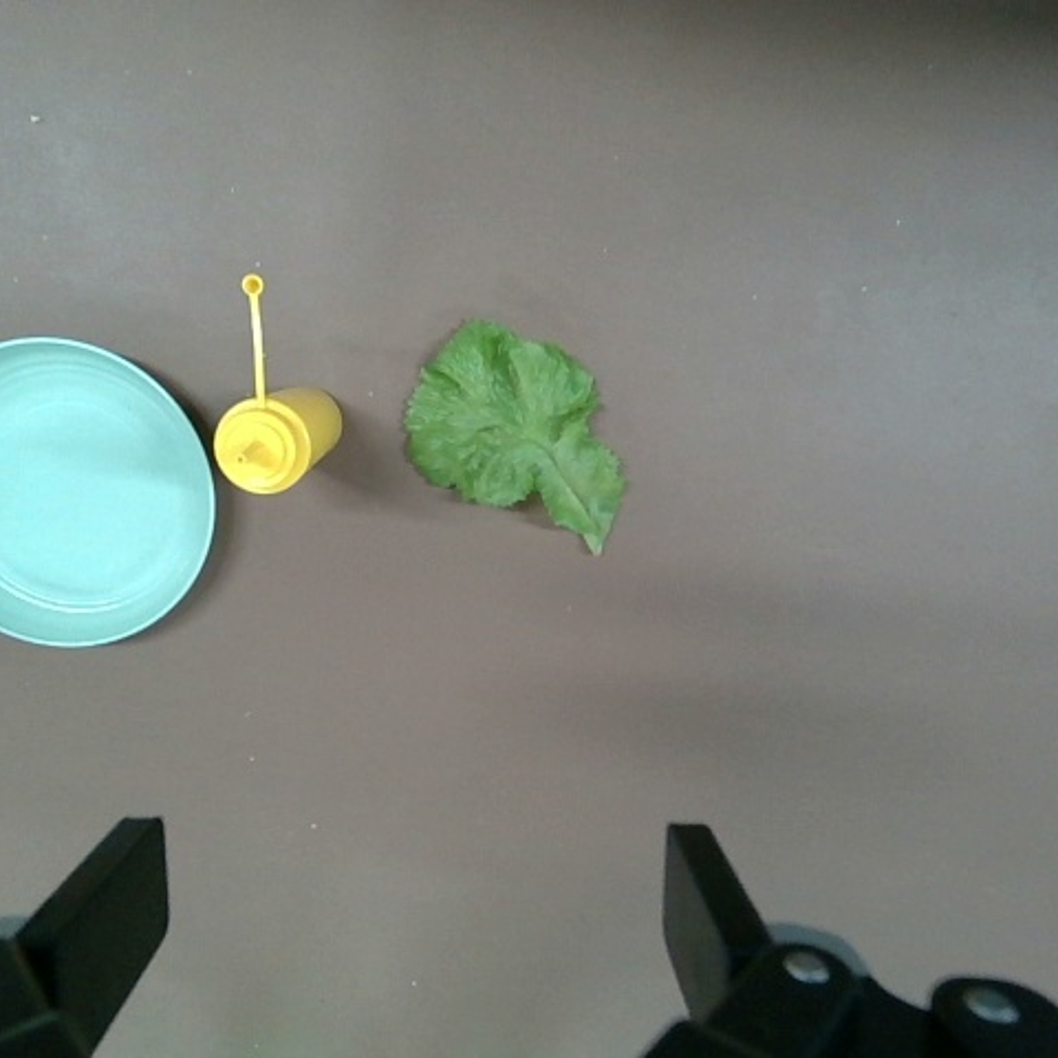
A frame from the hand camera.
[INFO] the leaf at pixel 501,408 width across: 13.8 cm.
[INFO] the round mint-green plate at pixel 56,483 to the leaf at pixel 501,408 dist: 29.3 cm.
